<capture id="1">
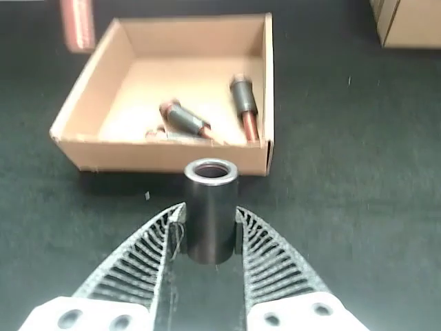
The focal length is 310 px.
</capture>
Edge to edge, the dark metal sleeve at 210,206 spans 1.8 cm.
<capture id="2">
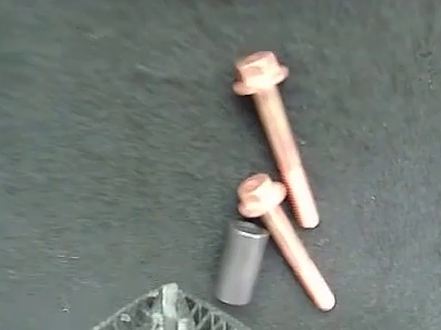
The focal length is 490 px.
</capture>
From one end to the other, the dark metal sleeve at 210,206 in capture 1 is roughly 4.1 cm.
